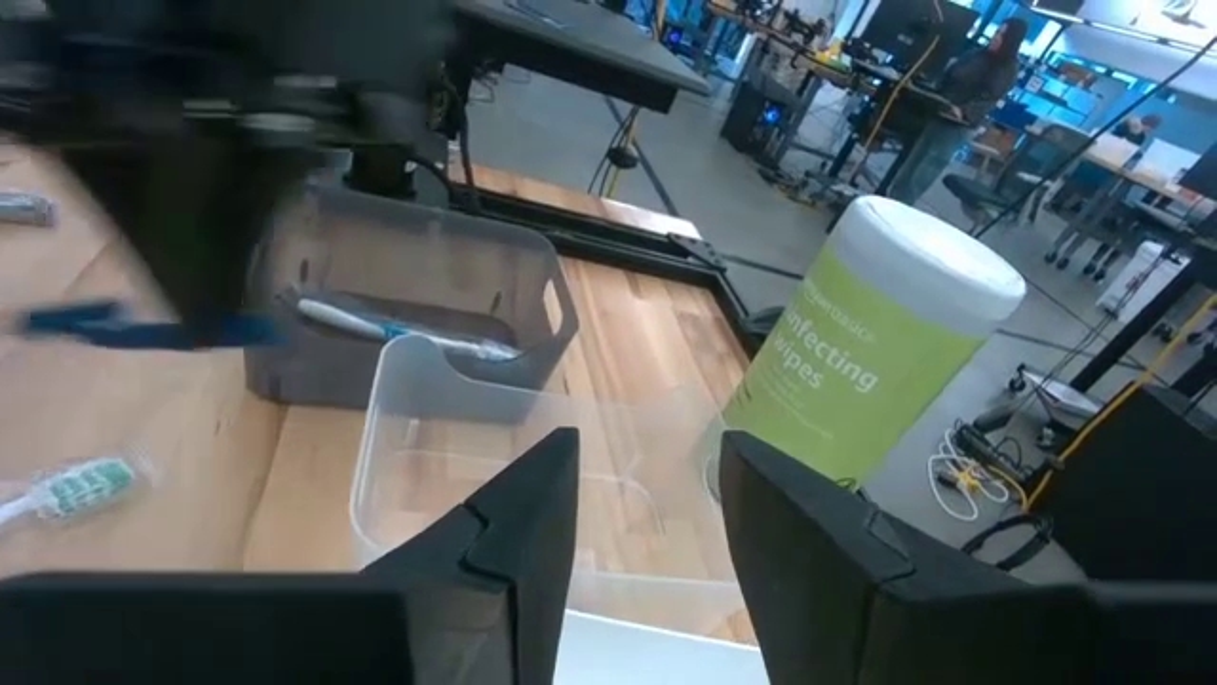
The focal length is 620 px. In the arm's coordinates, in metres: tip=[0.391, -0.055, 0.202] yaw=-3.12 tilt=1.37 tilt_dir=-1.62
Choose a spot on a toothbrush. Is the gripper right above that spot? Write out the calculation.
Toothbrush: pixel (90, 484)
Spot straight below the gripper: below the picture
Gap right in the picture ≈ -0.189 m
Gap up in the picture ≈ 0.120 m
Picture right, in the arm's axes = (cos(yaw), sin(yaw)) = (cos(-3.12), sin(-3.12)) = (-1.000, -0.022)
Picture up, in the arm's axes = (-sin(yaw), cos(yaw)) = (0.022, -1.000)
Move = gap right × picture right + gap up × picture up = -0.189 × (-1.000, -0.022) + 0.120 × (0.022, -1.000) = (0.192, -0.116) m
Target = tip + move = (0.391, -0.055) + (0.192, -0.116) = (0.583, -0.171) m
Length of the move = √(0.192² + (-0.116)²) = 0.224 m
Lined up (within 0.02 m)? 0.224 ≥ 0.02, so no
